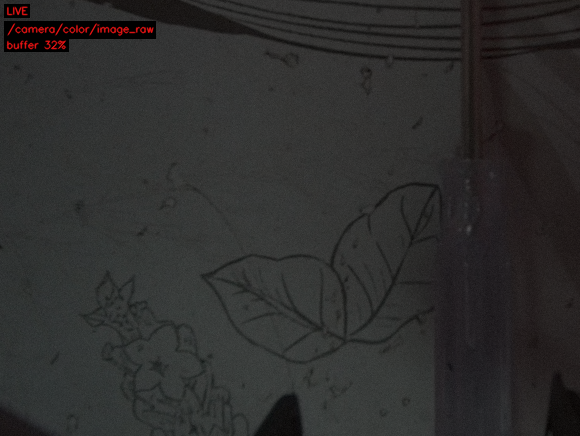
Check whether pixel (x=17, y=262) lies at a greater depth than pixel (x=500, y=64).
Yes

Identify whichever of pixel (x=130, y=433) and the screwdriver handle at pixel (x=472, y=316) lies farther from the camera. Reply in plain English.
The more distant is pixel (x=130, y=433).

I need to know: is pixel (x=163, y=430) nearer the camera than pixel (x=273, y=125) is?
No

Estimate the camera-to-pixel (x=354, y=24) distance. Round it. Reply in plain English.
I'd estimate 13 centimeters.

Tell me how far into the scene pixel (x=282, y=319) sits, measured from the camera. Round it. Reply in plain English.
Its depth is about 15 centimeters.

